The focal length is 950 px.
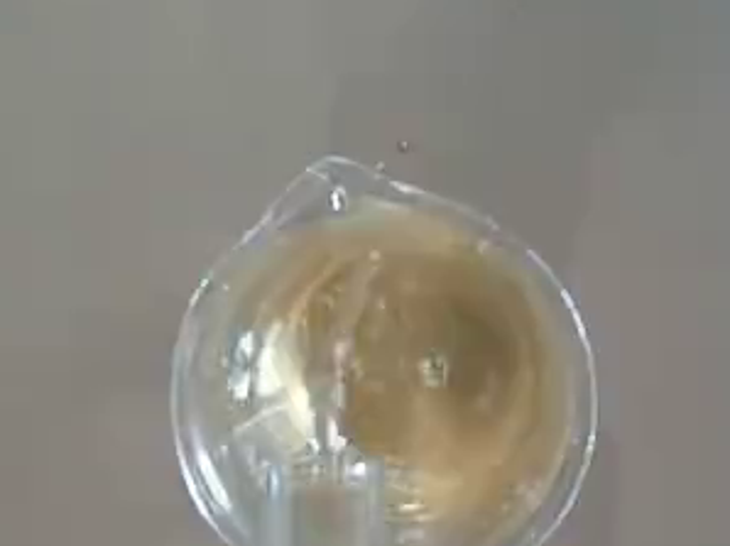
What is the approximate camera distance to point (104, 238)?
277mm

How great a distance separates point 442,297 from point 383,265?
19 mm

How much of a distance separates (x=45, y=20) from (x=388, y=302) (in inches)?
4.98

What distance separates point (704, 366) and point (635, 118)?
0.230ft

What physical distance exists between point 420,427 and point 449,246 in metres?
0.050

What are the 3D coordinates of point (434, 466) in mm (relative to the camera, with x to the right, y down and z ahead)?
(19, 52, 252)

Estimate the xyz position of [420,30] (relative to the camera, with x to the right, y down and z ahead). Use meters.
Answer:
(0.015, -0.065, 0.267)

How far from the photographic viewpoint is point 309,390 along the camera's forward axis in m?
0.253

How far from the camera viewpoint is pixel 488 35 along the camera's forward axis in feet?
0.871

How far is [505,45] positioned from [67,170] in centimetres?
12.7

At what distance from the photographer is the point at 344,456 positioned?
25.4cm

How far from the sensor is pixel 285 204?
26.4cm

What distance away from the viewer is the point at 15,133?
280mm

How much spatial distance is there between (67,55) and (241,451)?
0.122 m

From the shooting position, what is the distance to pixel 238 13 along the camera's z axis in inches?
10.74

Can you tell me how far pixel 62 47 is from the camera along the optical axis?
10.95 inches

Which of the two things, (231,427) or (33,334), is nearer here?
(231,427)

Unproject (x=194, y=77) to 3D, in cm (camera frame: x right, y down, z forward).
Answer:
(-4.7, -5.3, 27.4)

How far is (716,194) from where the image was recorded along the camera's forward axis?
0.852 ft
